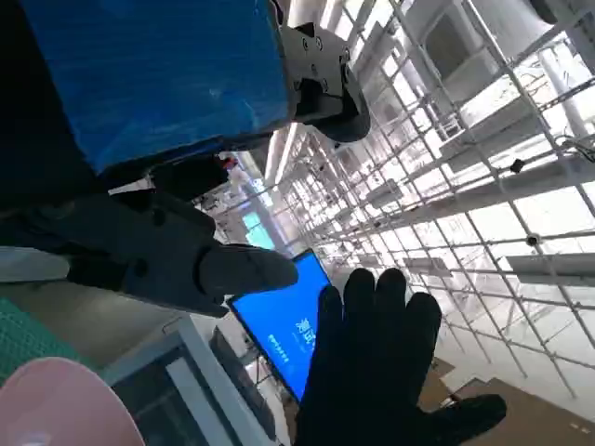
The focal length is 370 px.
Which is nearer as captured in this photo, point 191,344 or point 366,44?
point 191,344

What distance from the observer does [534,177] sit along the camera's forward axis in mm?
2867

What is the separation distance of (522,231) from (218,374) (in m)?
3.33

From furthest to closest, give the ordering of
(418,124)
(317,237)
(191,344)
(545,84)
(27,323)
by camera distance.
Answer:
(317,237), (418,124), (545,84), (191,344), (27,323)

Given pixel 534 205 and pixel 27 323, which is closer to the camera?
pixel 27 323

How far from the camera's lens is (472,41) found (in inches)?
111.30

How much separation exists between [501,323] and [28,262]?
4.46m

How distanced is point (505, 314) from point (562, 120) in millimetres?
2335

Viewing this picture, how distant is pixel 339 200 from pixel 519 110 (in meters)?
3.40

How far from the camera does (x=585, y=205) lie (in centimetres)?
267.0

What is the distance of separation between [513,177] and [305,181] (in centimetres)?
322.0

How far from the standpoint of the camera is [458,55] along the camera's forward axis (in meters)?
3.01

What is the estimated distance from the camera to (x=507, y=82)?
9.075 ft

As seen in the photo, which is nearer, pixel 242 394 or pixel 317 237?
pixel 242 394

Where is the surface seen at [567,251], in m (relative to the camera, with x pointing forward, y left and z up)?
(3.013, -2.266, -0.217)

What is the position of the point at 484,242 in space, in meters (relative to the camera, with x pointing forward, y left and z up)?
(3.839, -1.997, -0.177)

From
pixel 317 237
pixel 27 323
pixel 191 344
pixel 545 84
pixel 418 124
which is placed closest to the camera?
pixel 27 323

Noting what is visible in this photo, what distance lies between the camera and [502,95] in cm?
285.2

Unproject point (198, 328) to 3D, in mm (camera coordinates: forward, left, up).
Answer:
(1052, 283, -298)

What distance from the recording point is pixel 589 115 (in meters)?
2.38

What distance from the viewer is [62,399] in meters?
0.33

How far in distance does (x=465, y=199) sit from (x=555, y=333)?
1.50 meters

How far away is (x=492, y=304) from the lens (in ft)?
13.76
